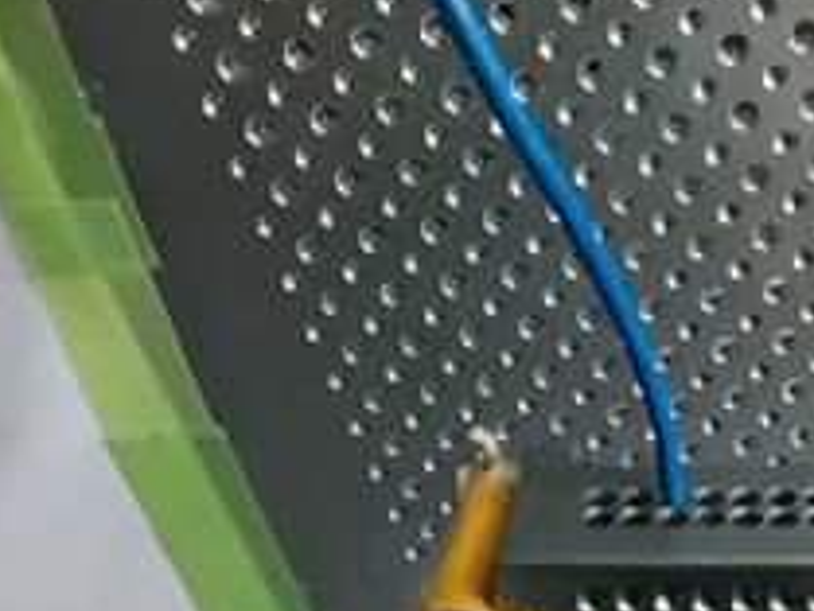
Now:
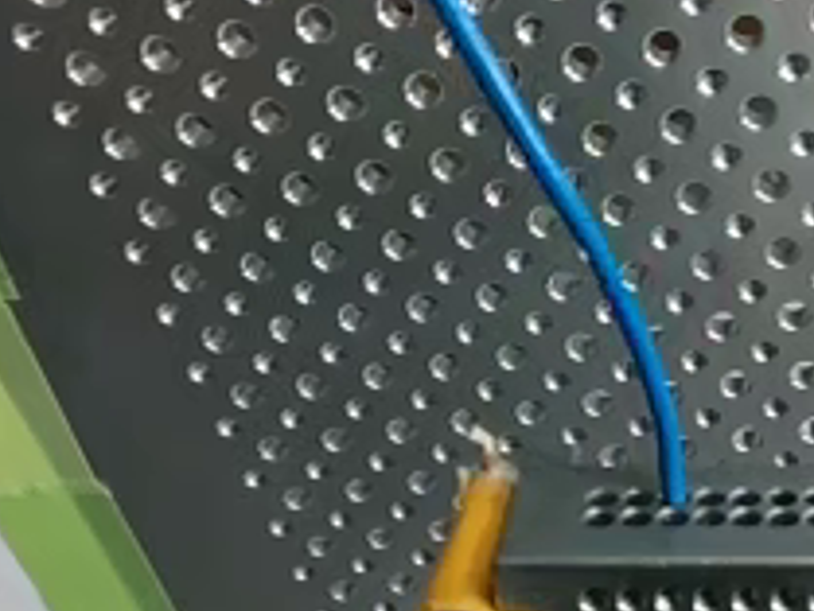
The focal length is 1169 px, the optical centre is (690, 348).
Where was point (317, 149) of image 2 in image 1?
[431, 138]
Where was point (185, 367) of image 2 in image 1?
[302, 328]
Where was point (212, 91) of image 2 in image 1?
[343, 86]
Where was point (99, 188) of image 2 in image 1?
[237, 170]
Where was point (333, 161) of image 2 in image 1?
[442, 150]
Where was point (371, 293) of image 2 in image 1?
[471, 263]
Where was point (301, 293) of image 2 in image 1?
[410, 263]
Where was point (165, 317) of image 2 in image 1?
[289, 283]
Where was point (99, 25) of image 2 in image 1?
[247, 29]
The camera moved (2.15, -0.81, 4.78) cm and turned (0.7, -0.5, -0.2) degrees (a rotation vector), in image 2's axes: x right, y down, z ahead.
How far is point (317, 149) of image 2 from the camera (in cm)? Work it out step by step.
In image 1: (431, 138)
Lens distortion: small
With the camera's turn undone = (431, 138) rotated by (-0.7, 0.5, 0.2) degrees = (443, 152)
Disparity in x = 443 − 317 = 126 px
Pixels from centre = 443 − 690 = -247 px
Depth = (focal length × move right − pixels from centre × move ahead) / disparity = (1169 × 2.15 − (-247) × 4.78) / 126 = (2513.35 − (-1180.66)) / 126 = 3694.01 / 126 = 29.3 cm
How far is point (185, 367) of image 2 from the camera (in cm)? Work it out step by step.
In image 1: (302, 328)
Lens distortion: small
With the camera's turn undone = (302, 328) rotated by (-0.7, 0.5, 0.2) degrees = (313, 341)
Disparity in x = 313 − 185 = 128 px
Pixels from centre = 313 − 690 = -377 px
Depth = (focal length × move right − pixels from centre × move ahead) / disparity = (1169 × 2.15 − (-377) × 4.78) / 128 = (2513.35 − (-1802.06)) / 128 = 4315.41 / 128 = 33.7 cm
